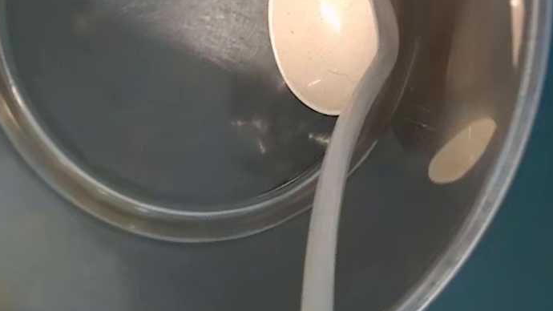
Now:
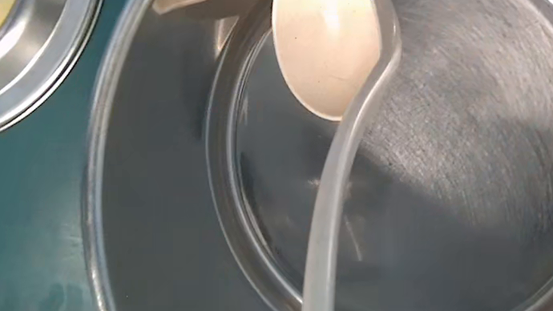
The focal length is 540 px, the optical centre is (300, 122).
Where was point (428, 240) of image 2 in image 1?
[233, 106]
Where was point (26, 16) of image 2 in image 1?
out of view
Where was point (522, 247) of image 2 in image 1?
hidden
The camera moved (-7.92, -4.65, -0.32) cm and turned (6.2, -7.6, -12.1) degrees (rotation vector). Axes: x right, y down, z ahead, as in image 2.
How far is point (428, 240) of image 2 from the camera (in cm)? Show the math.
In image 1: (233, 106)
Lens distortion: small, but non-square pixels can throw off triangulation
Estimated depth ≈ 34.2 cm
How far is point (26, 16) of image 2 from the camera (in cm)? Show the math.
In image 1: out of view, so can't triangulate
Estimated depth ≈ 34.8 cm
